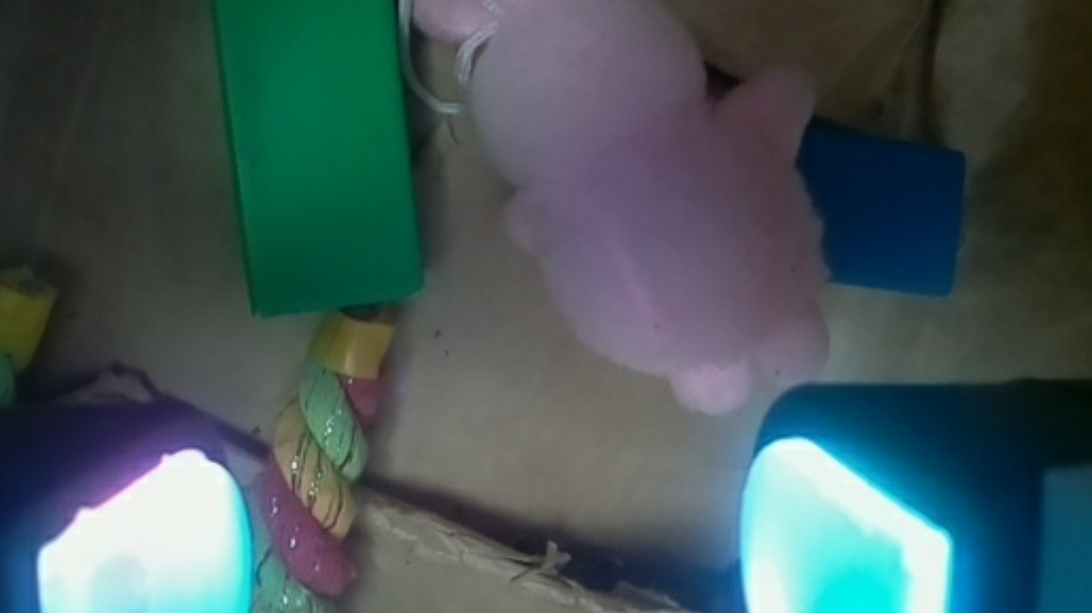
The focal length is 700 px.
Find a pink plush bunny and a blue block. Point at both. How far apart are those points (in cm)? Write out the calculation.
Pink plush bunny: pixel (643, 185), depth ≈ 10.5 cm
Blue block: pixel (889, 208), depth ≈ 13.4 cm
Gap across the image ≈ 5.6 cm
Depth gap = 13.4 − 10.5 = 2.9 cm
Straight-line distance = √(gap across the image² + depth gap²) = √(5.6² + 2.9²) = 6.3 cm
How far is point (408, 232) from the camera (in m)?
0.120
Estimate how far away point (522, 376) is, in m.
0.141
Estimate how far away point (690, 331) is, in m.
0.107
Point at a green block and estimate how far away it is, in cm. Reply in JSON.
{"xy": [316, 119], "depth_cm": 11.7}
